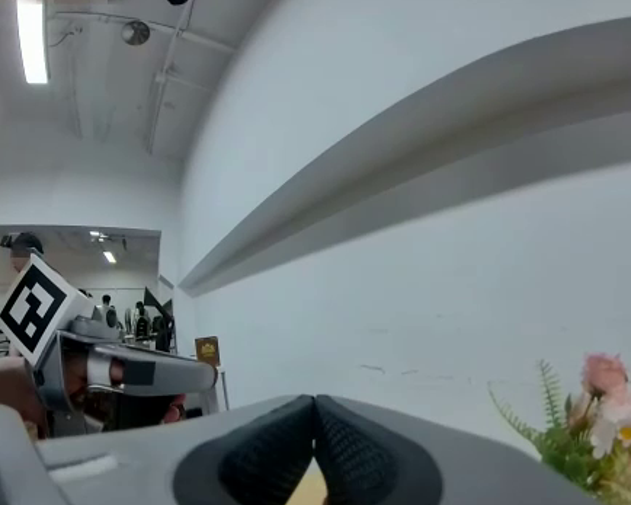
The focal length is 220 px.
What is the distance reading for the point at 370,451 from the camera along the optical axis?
0.187ft

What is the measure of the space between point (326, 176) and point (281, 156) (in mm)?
160

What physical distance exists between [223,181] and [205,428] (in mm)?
1196

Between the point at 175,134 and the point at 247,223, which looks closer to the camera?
the point at 247,223

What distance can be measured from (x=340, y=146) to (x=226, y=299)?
125.3 centimetres

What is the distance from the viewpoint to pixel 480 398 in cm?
31.0

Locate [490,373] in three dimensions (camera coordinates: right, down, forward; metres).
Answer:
(0.337, 0.218, 0.311)

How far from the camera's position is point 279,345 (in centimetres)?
84.6

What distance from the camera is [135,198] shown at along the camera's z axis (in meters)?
2.299

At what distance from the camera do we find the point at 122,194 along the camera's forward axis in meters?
2.223

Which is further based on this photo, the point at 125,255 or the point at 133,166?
the point at 125,255

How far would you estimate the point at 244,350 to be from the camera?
1112mm

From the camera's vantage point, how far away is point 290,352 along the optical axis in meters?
0.789

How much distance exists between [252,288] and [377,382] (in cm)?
77.9

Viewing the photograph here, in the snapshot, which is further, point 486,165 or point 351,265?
point 351,265

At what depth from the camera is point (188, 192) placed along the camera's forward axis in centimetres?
202.1

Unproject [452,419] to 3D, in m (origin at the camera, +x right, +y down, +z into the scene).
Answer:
(0.294, 0.342, 0.335)
